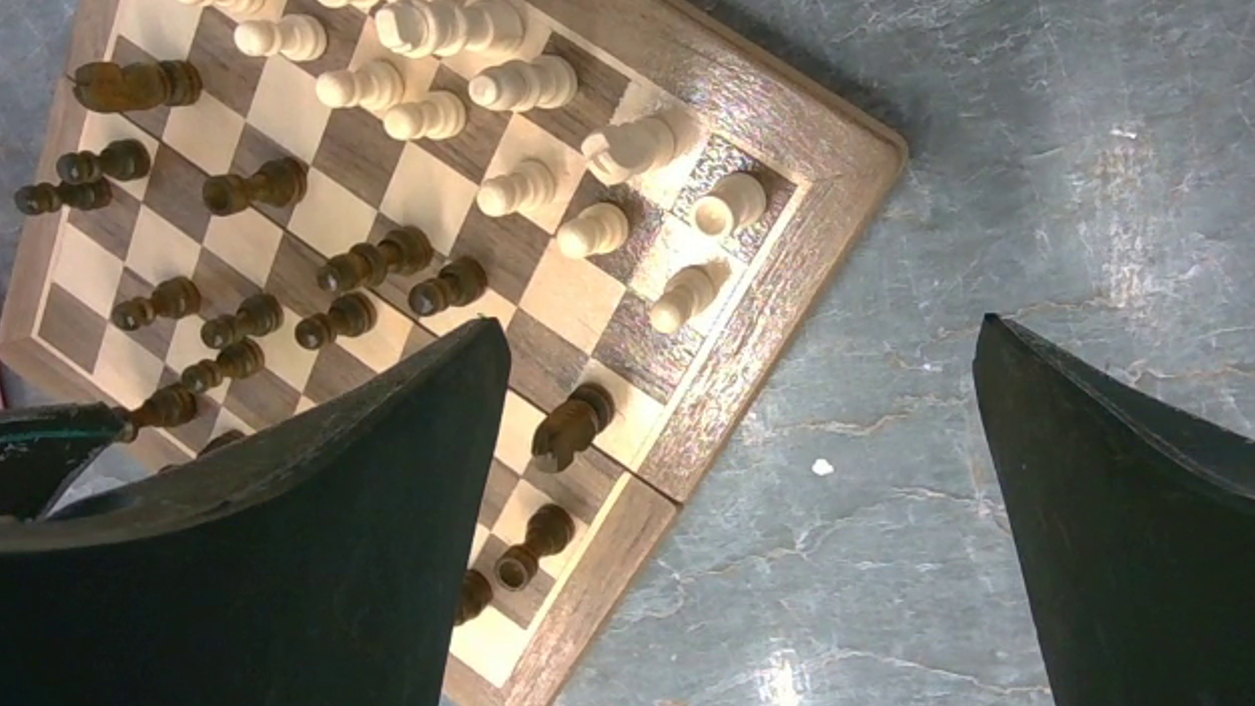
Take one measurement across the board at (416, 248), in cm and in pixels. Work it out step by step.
True span ≈ 28.7 cm
Edges: (74, 26), (721, 447)
Span in the image = √((721 − 74)² + (447 − 26)²) = 772 px
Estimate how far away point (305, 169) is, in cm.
30.8
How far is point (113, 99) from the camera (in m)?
0.285
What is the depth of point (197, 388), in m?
0.312
